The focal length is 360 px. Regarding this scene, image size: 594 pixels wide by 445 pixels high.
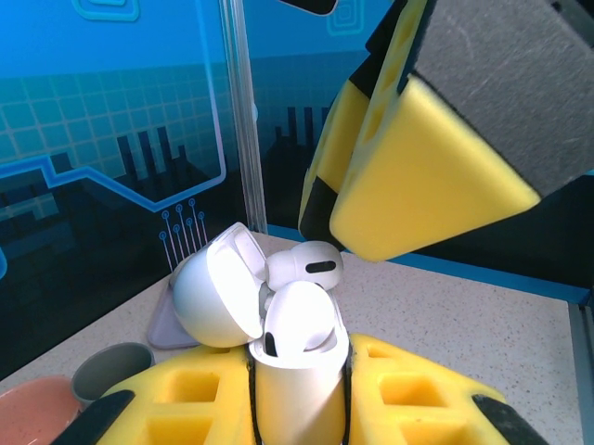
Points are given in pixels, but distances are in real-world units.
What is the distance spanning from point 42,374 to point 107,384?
0.21 metres

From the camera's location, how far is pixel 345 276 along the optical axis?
0.71 m

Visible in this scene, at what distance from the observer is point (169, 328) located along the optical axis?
1.952 feet

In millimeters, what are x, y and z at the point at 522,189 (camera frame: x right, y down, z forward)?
(43, -6, 68)

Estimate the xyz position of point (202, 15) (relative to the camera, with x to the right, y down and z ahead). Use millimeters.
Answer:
(-193, -425, 736)

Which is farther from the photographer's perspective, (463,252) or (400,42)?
(463,252)

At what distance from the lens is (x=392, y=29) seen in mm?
125

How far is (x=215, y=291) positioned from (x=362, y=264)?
70.0cm

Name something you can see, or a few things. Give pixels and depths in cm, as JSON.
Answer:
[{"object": "case", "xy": [297, 385], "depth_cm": 6.7}, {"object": "grey cup", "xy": [111, 366], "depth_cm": 40.3}]

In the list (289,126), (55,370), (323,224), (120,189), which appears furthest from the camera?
(289,126)

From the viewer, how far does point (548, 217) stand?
0.63 meters

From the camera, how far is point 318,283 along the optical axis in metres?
0.10

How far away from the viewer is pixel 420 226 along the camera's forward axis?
0.08 meters

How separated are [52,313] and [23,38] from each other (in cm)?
40.9

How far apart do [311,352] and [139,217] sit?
685 millimetres

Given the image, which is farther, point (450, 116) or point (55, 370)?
point (55, 370)

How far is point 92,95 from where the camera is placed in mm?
579

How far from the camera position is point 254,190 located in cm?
93.1
